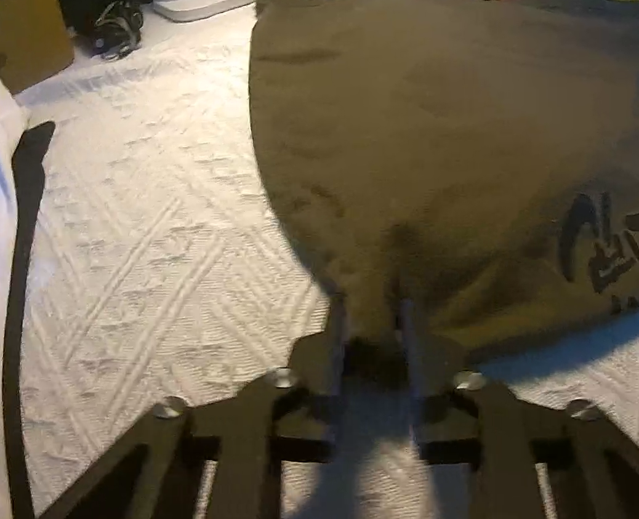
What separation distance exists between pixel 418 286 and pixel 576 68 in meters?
0.23

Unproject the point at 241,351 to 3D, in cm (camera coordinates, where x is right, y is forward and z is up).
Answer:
(-2.7, 12.5, -3.2)

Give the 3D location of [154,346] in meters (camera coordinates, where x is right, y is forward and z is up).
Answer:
(-0.060, 0.125, -0.032)

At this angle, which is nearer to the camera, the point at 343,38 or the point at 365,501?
the point at 365,501

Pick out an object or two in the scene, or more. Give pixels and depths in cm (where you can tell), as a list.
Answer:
- dark brown shirt (473, 111): 16.8 cm
- white textured cover (146, 235): 15.1 cm
- black strap (20, 235)

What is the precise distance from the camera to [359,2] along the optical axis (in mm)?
263

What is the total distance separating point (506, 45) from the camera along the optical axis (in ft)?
0.71

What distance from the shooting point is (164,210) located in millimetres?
158

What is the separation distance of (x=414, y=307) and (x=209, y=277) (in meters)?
0.08

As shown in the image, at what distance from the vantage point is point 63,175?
17.2cm

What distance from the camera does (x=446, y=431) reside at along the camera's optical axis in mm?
67

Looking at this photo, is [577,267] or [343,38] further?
[343,38]

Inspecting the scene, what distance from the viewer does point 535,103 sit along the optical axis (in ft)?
0.57

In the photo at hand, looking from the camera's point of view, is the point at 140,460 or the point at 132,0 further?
the point at 132,0

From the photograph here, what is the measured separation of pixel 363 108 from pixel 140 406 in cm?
16.4

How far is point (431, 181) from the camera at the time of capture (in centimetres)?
14.1

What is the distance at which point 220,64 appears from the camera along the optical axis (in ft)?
0.73
